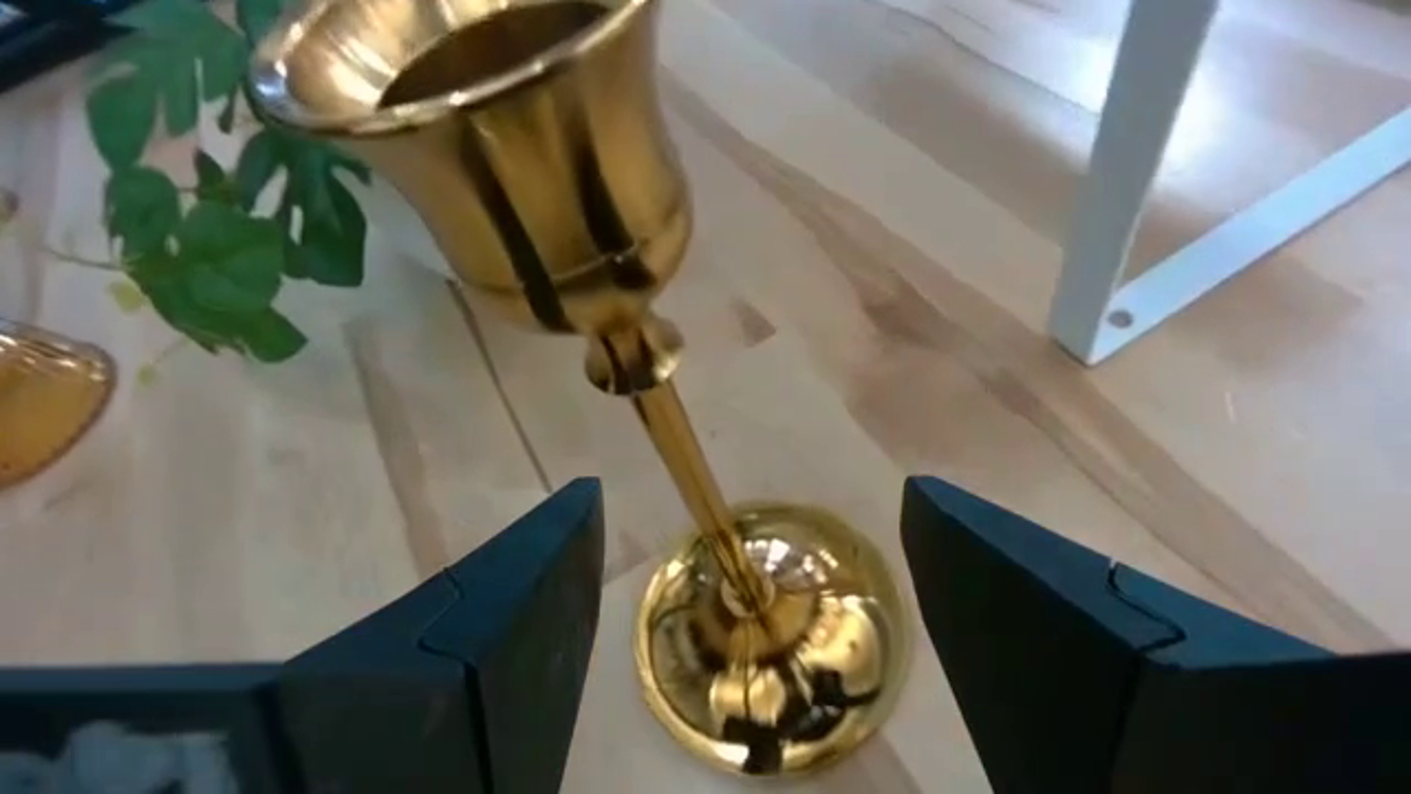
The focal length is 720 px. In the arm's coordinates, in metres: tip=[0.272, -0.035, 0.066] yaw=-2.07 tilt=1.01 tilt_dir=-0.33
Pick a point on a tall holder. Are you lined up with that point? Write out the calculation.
Tall holder: pixel (488, 95)
Where the gripper would land if it went straight down: (833, 660)
Offset right in the image ≈ -0.011 m
Offset up in the image ≈ 0.008 m
Image right, in the arm's axes = (cos(yaw), sin(yaw)) = (cos(-2.07), sin(-2.07)) = (-0.479, -0.878)
Image up, in the arm's axes = (-sin(yaw), cos(yaw)) = (0.878, -0.479)
Move = offset right × image right + offset up × image up = -0.011 × (-0.479, -0.878) + 0.008 × (0.878, -0.479) = (0.012, 0.006) m
New position = tip + move = (0.272, -0.035) + (0.012, 0.006) = (0.284, -0.029) m
Length of the move = √(0.012² + 0.006²) = 0.013 m
Lined up (within 0.02 m)? 0.013 < 0.02, so yes
